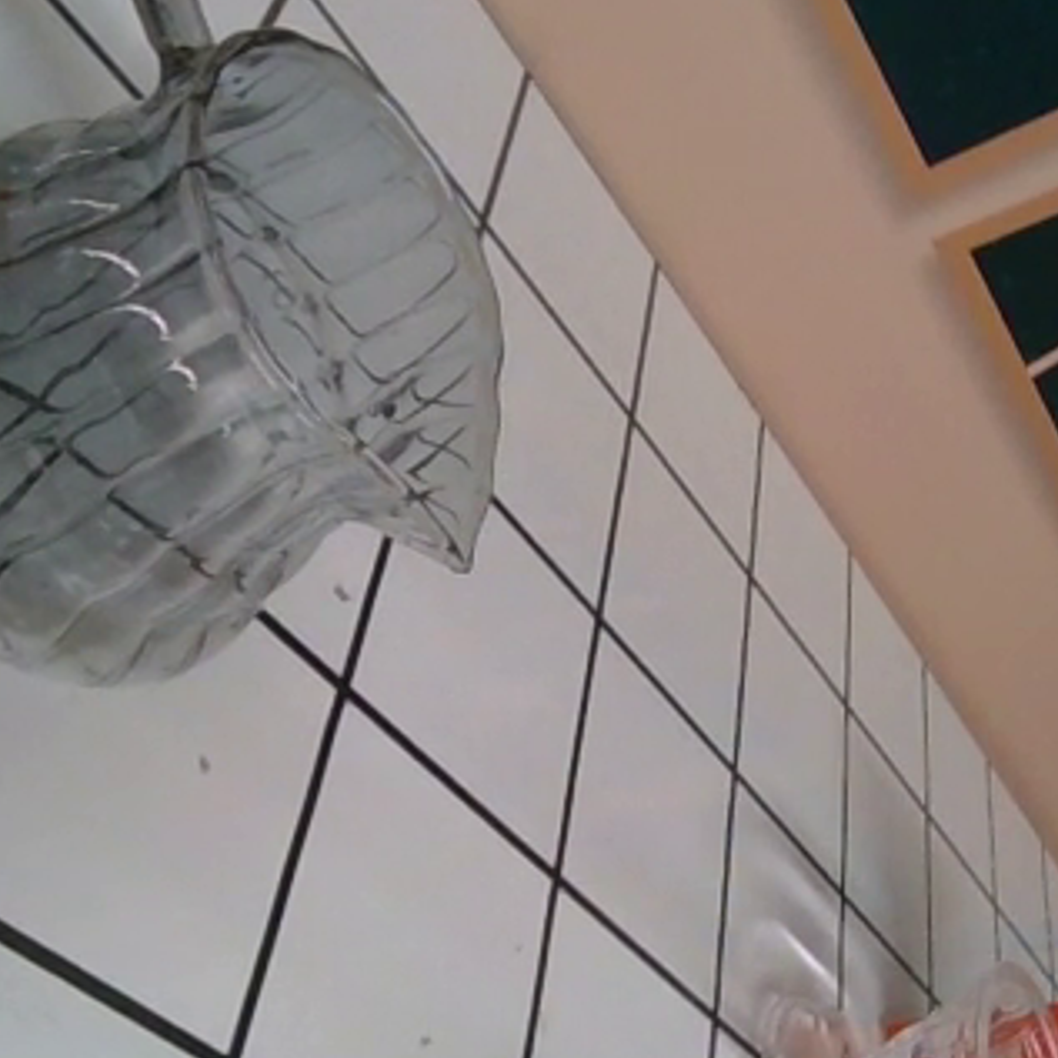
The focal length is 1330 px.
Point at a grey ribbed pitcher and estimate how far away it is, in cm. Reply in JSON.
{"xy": [148, 355], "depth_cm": 20.0}
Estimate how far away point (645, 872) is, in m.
0.434
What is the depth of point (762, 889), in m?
0.501
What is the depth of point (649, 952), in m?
0.422
